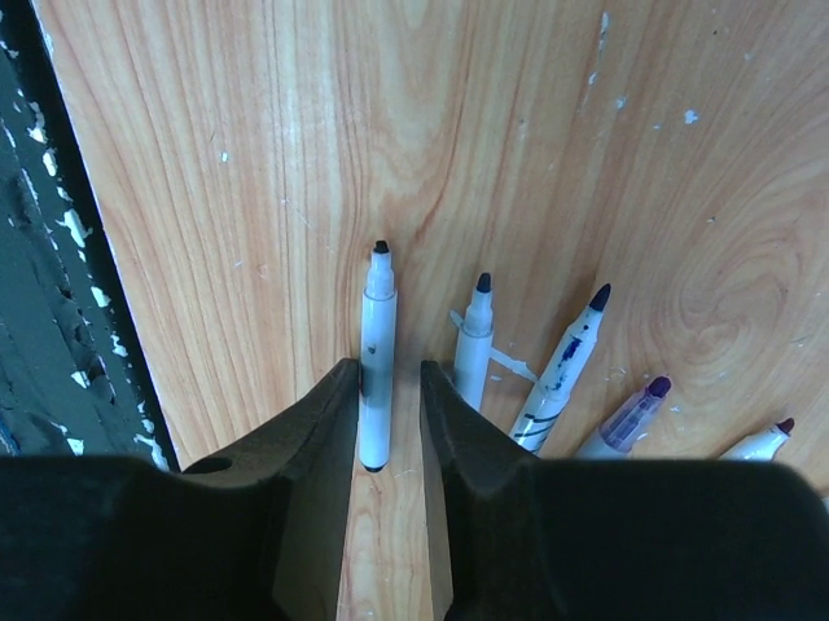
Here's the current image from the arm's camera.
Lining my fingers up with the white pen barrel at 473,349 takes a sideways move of 23 mm right.
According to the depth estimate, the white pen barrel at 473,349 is 133 mm from the camera.
